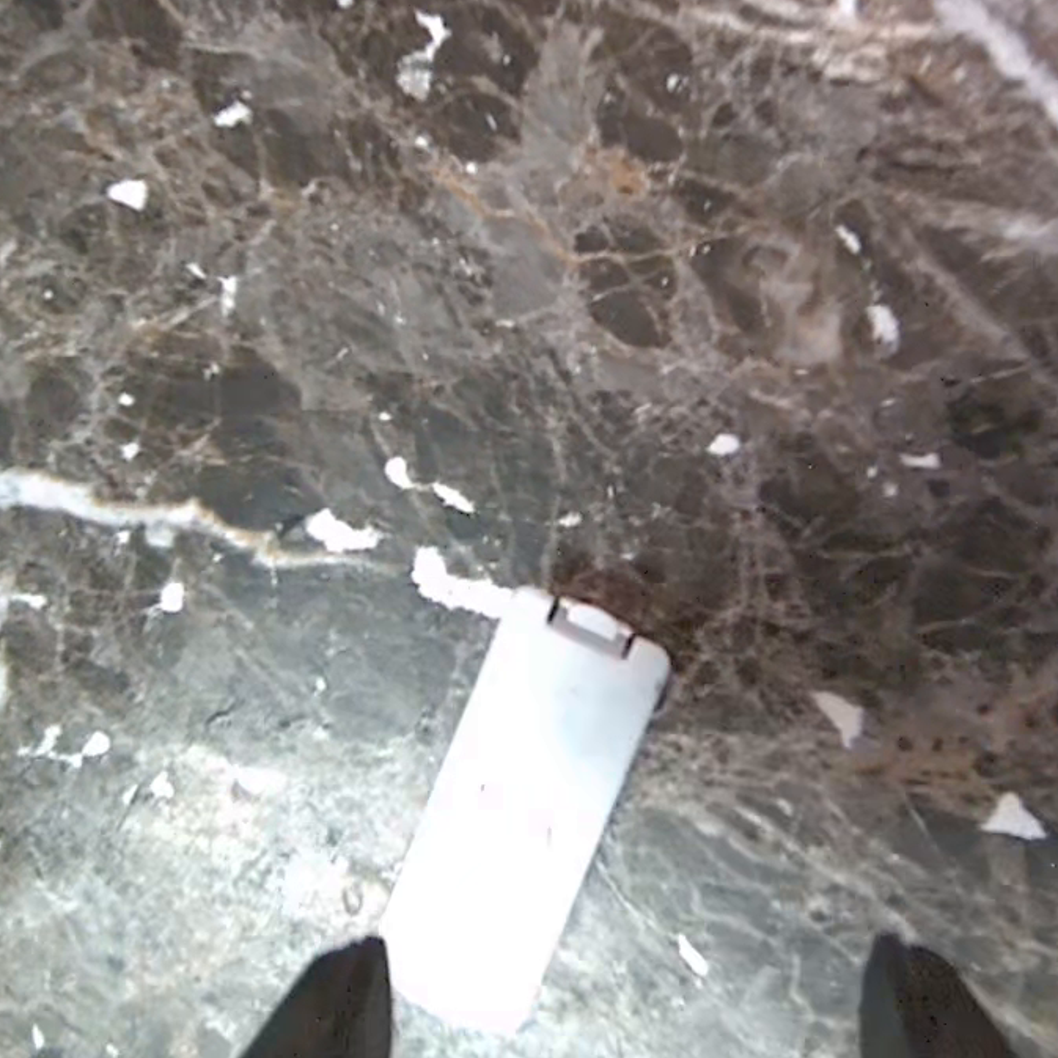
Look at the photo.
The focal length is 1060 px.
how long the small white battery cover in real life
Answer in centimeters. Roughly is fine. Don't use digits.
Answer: Six centimetres.
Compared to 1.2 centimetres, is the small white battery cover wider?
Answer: Yes.
